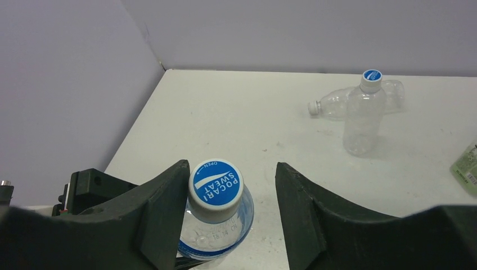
- quick one: x, y, z of the blue label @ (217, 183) from the camera in centimetres? axes x right, y down, z forward.
= (-1.0, 2.6, 13.2)
